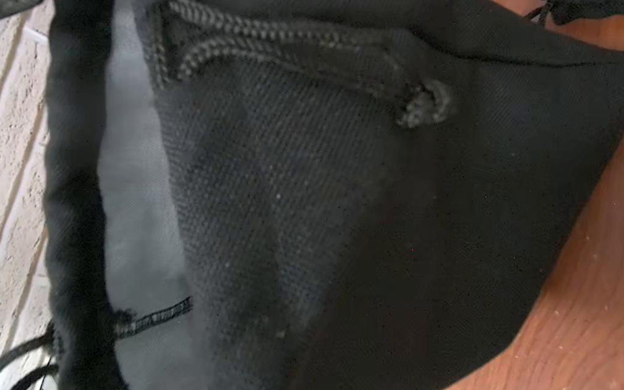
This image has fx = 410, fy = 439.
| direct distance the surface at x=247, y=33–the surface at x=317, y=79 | 1.5 centimetres |
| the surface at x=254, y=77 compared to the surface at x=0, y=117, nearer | the surface at x=254, y=77 |
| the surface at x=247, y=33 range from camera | 7.1 centimetres |
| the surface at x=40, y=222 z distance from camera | 47.1 centimetres |
